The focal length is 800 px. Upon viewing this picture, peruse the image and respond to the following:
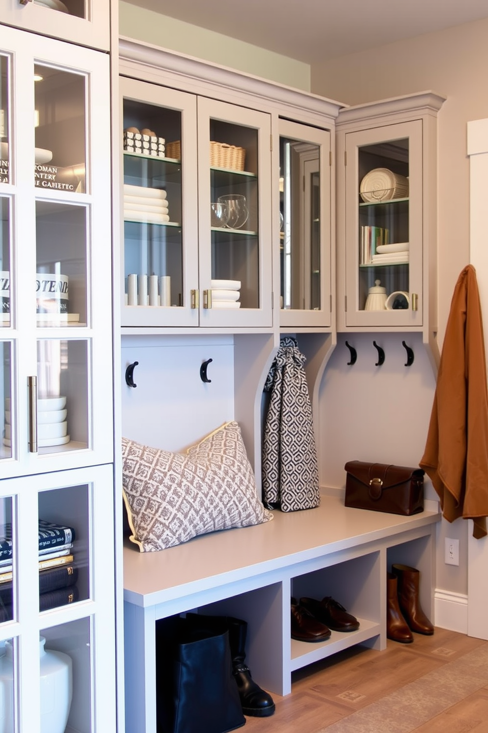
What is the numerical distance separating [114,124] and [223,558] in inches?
57.6

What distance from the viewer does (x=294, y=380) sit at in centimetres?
357

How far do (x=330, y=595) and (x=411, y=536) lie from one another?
1.43 ft

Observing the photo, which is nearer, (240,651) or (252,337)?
(240,651)

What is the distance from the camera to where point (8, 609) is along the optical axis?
205 cm

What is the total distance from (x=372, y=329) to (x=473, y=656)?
55.7 inches

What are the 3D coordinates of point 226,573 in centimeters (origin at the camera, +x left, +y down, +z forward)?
(6, 67, 261)

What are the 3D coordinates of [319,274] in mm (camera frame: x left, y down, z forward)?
(-337, -410, 3574)

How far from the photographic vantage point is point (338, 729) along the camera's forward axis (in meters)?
2.63

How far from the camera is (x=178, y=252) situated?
2.97 meters

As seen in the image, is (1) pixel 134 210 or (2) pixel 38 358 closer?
(2) pixel 38 358

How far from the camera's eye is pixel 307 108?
3453mm

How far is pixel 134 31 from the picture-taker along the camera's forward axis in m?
3.18

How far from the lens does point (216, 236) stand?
3.12 meters

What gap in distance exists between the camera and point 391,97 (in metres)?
3.51

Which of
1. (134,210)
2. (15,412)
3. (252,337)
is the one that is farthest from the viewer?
(252,337)

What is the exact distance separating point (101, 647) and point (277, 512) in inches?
54.8

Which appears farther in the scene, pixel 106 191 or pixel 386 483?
pixel 386 483

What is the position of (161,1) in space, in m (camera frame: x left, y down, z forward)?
(0.32, -1.42, 3.13)

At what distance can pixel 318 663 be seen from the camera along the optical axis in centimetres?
321

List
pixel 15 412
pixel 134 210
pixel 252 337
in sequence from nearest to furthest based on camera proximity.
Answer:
pixel 15 412 → pixel 134 210 → pixel 252 337

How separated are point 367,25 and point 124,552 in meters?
2.39

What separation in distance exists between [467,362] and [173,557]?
58.1 inches
